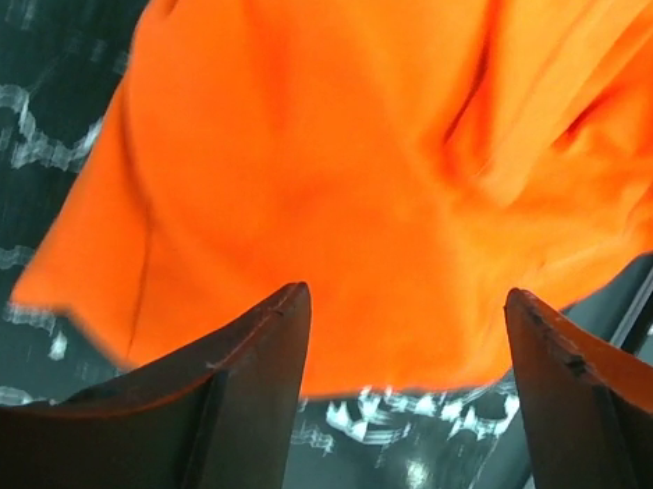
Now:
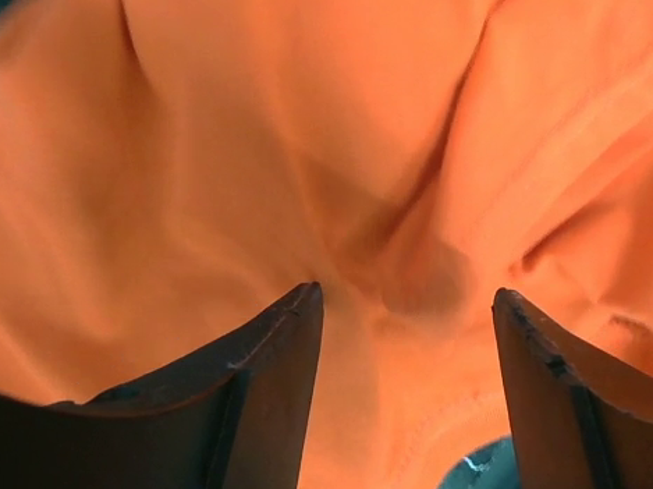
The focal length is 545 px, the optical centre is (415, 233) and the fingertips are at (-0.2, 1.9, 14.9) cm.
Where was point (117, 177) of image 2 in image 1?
[246, 106]
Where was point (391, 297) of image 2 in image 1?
[462, 179]
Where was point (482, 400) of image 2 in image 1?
[547, 270]
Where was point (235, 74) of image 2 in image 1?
[327, 8]
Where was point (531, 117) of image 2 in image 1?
[555, 15]
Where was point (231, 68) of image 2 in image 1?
[324, 3]
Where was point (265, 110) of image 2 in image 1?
[349, 36]
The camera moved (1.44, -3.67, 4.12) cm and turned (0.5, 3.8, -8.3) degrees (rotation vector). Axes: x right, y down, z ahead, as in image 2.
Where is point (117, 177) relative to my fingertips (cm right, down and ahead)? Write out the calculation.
Match in image 1: (246, 106)
Lens distortion: small
With the camera's turn undone = (246, 106) rotated by (-0.5, -3.8, 8.3) degrees = (226, 82)
Disparity in x = 226 - 117 = 109 px
Pixels from centre = 226 - 415 = -189 px
Depth = (focal length × move right - pixels from centre × move ahead) / disparity = (545 × 1.44 - (-189) × 4.12) / 109 = (784.8 - (-778.68)) / 109 = 1563.48 / 109 = 14.3 cm
Right of the camera = (x - centre x) × depth / focal length = (117 - 415) × 14.3 / 545 = -7.8 cm
Down from the camera = (y - centre y) × depth / focal length = (177 - 233) × 14.3 / 545 = -1.5 cm
Offset = (right, down, depth) - fingertips = (-7.8, -1.5, 14.3) - (-0.2, 1.9, 14.9) = (-7.6, -3.4, -0.6) cm
If I closed now, would that point be between the fingertips? no
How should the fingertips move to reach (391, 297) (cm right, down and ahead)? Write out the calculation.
Match in image 1: (462, 179)
Lens distortion: small
With the camera's turn undone = (462, 179) rotated by (-0.5, -3.8, 8.3) degrees = (433, 189)
Disparity in y = 189 - 297 = -108 px
Pixels from centre = 189 - 233 = -44 px
Depth = (focal length × move down - pixels from centre × move ahead) / disparity = (545 × (-3.67) - (-44) × 4.12) / (-108) = (-2000.15 - (-181.28)) / (-108) = -1818.87 / (-108) = 16.8 cm
Right of the camera = (x - centre x) × depth / focal length = (391 - 415) × 16.8 / 545 = -0.7 cm
Down from the camera = (y - centre y) × depth / focal length = (297 - 233) × 16.8 / 545 = 2.0 cm
Offset = (right, down, depth) - fingertips = (-0.7, 2.0, 16.8) - (-0.2, 1.9, 14.9) = (-0.5, 0.1, 1.9) cm
If I closed now, would that point be between the fingertips? maybe
